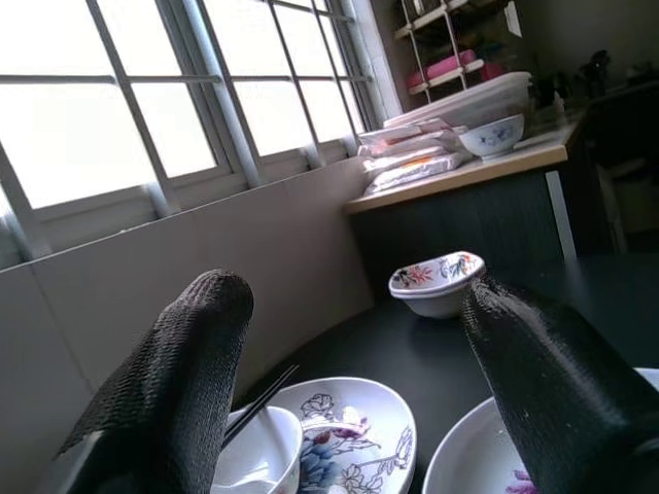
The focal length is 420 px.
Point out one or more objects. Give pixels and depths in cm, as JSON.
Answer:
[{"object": "small white cup", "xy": [253, 463], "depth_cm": 34.8}]

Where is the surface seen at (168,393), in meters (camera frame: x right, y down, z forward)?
(-0.024, 0.022, 0.062)

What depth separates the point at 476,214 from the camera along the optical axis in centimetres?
70.7

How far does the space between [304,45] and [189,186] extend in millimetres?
539

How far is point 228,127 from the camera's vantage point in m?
0.742

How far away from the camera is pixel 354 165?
893 millimetres

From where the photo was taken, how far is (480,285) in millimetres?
96

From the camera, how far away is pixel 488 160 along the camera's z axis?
744 millimetres

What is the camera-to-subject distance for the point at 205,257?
54.8 centimetres

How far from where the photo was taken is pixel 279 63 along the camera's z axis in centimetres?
90.6

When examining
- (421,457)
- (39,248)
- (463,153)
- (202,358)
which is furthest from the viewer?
(463,153)

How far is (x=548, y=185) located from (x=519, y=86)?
1.245 ft

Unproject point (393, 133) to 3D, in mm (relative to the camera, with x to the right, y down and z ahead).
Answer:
(129, -233, 866)

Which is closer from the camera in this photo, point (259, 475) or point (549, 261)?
point (259, 475)

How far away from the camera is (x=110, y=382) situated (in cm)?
6.3

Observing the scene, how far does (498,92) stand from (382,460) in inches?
31.86

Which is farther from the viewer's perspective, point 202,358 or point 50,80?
point 50,80
